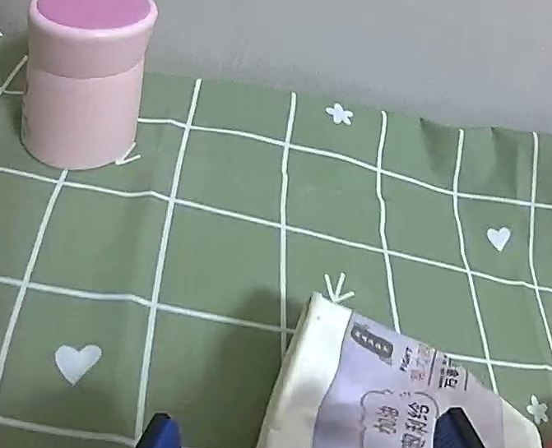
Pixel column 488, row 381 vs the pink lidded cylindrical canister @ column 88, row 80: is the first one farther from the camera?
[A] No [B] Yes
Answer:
B
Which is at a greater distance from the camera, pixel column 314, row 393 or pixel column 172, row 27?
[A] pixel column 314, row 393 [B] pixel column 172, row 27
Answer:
B
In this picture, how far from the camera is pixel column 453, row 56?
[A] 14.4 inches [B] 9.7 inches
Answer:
B
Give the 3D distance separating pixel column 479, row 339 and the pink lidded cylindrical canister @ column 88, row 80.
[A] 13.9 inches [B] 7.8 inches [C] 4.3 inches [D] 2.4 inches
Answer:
B
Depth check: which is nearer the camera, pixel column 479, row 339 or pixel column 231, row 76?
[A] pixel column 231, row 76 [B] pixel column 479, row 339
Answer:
B
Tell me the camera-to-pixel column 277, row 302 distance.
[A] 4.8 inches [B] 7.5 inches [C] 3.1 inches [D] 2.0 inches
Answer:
B
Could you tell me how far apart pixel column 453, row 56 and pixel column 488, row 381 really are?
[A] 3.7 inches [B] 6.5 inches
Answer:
B
